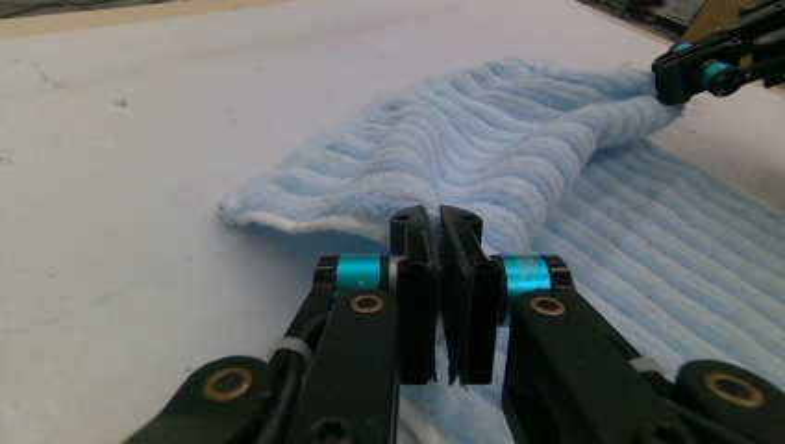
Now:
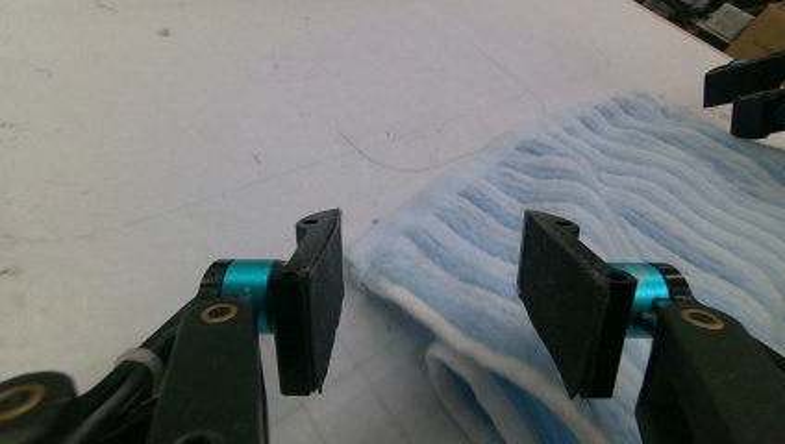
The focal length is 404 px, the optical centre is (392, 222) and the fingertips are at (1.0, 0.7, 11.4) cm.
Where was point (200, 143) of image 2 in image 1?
[163, 209]
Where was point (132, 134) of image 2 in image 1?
[94, 210]
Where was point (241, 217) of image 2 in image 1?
[208, 279]
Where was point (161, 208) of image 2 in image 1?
[129, 281]
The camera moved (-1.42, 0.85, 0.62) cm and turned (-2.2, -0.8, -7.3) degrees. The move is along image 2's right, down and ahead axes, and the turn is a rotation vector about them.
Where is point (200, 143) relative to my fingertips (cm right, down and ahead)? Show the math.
Same point in image 1: (163, 209)
Lens distortion: small
Corrected for the turn = (163, 209) rotated by (2.2, 0.8, 7.3) degrees = (174, 165)
Shift in x = 174 - 200 = -26 px
Pixels from centre = 174 - 392 = -218 px
Depth = (focal length * move right - pixels from centre * move ahead) / shift = (404 * (-1.42) - (-218) * 0.62) / (-26) = (-573.68 - (-135.16)) / (-26) = -438.52 / (-26) = 16.9 cm
Right of the camera = (x - centre x) * depth / focal length = (200 - 392) * 16.9 / 404 = -8.0 cm
Down from the camera = (y - centre y) * depth / focal length = (143 - 222) * 16.9 / 404 = -3.3 cm
Offset = (right, down, depth) - fingertips = (-8.0, -3.3, 16.9) - (1.0, 0.7, 11.4) = (-9.0, -4.0, 5.5) cm
Between the fingers? no
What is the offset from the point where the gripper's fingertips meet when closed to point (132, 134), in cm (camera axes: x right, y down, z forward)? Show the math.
Same point in image 1: (94, 210)
Lens distortion: small
Corrected for the turn = (94, 210) rotated by (2.2, 0.8, 7.3) degrees = (106, 157)
Shift in x = 106 - 132 = -26 px
Pixels from centre = 106 - 392 = -286 px
Depth = (focal length * move right - pixels from centre * move ahead) / shift = (404 * (-1.42) - (-286) * 0.62) / (-26) = (-573.68 - (-177.32)) / (-26) = -396.36 / (-26) = 15.2 cm
Right of the camera ≈ -9.9 cm
Down from the camera ≈ -3.4 cm
Offset = (right, down, depth) - fingertips = (-9.9, -3.4, 15.2) - (1.0, 0.7, 11.4) = (-10.9, -4.1, 3.8) cm
Between the fingers? no
